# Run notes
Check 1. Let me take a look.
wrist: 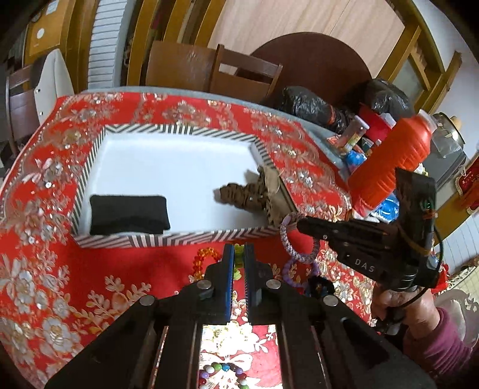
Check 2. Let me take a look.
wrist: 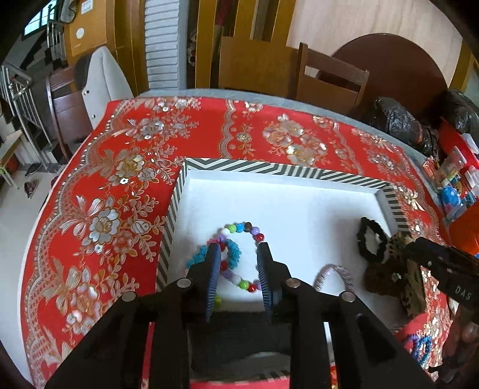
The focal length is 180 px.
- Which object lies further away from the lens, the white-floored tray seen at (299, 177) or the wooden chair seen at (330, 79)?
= wooden chair
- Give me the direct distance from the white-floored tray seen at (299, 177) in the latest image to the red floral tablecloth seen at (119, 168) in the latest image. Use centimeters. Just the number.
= 26.9
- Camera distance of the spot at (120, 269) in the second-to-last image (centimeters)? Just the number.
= 18.0
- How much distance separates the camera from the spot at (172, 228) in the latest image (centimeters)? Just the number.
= 17.0
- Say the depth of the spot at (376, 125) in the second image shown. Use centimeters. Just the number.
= 61.1
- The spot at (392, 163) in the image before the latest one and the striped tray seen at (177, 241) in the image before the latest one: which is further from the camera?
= spot at (392, 163) in the image before the latest one
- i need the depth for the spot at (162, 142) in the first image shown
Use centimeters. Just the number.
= 33.1
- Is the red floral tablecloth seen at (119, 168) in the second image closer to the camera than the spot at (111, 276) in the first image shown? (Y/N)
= N
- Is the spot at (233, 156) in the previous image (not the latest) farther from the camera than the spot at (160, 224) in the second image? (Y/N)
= Y
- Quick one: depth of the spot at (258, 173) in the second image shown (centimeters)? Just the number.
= 23.4
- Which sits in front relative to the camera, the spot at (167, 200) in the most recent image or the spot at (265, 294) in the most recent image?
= spot at (265, 294) in the most recent image
